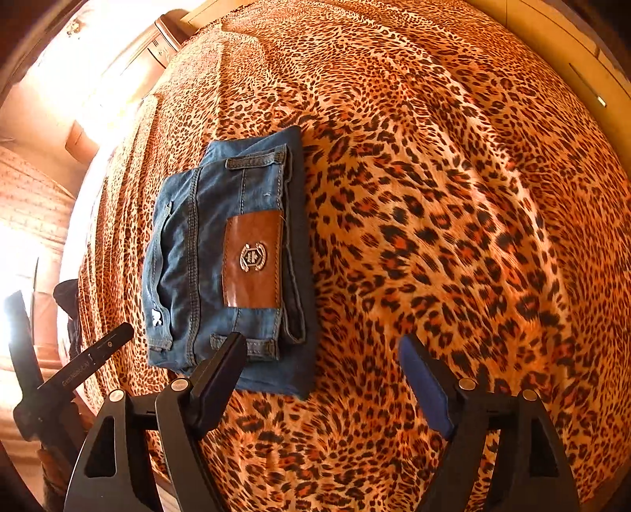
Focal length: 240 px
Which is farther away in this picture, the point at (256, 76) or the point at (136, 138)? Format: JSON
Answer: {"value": "point at (136, 138)"}
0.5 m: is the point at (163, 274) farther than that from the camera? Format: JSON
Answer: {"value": false}
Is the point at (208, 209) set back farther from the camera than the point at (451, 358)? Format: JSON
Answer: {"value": true}
